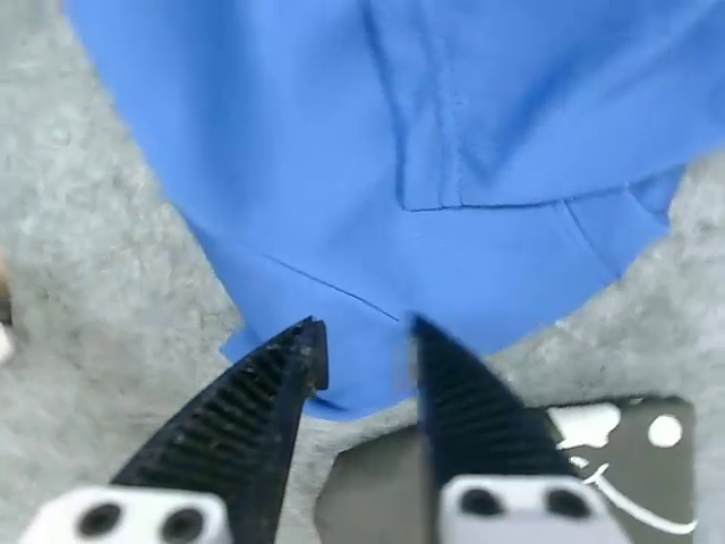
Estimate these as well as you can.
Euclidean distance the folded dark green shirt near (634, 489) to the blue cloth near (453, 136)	6.4 inches
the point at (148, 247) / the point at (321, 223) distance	2.6 inches
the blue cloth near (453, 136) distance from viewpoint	6.4 inches
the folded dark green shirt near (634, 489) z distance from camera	8.2 inches
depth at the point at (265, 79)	6.3 inches
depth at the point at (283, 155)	6.7 inches
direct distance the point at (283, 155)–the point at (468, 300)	3.3 inches
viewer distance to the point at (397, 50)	6.0 inches
